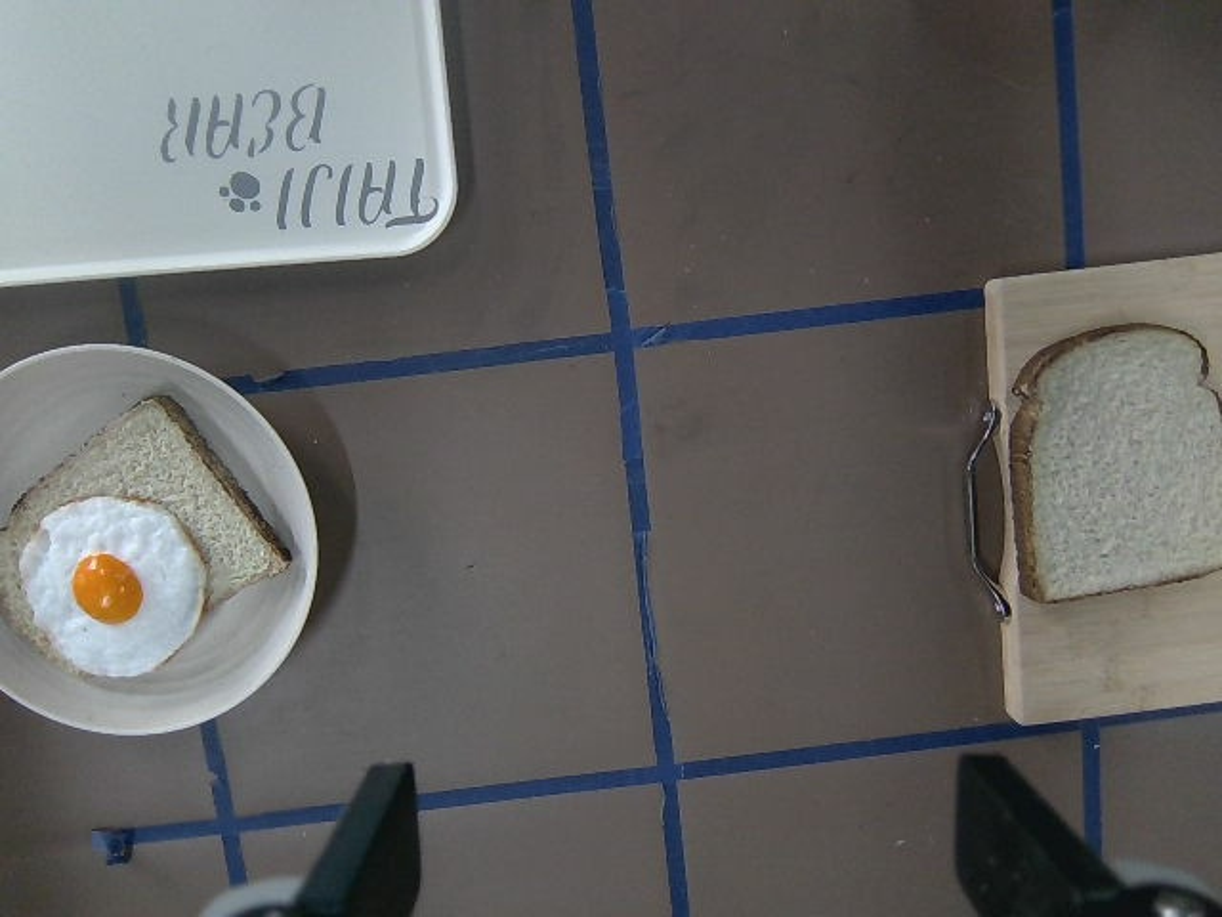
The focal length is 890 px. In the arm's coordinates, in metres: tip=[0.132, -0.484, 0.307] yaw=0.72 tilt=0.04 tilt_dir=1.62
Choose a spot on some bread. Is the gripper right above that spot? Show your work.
Bread: at (1117, 421)
Going straight down, the gripper lands at: (625, 521)
Gap right in the image ≈ 0.246 m
Gap up in the image ≈ 0.047 m
Image right, in the arm's axes = (cos(yaw), sin(yaw)) = (cos(0.72), sin(0.72)) = (0.752, 0.659)
Image up, in the arm's axes = (-sin(yaw), cos(yaw)) = (-0.659, 0.752)
Move = gap right · image right + gap up · image up = 0.246 · (0.752, 0.659) + 0.047 · (-0.659, 0.752) = (0.154, 0.197) m
Target = tip + move = (0.132, -0.484) + (0.154, 0.197) = (0.286, -0.287) m
Length of the move = √(0.154² + 0.197²) = 0.250 m
Lined up (within 0.02 m)? 0.250 ≥ 0.02, so no
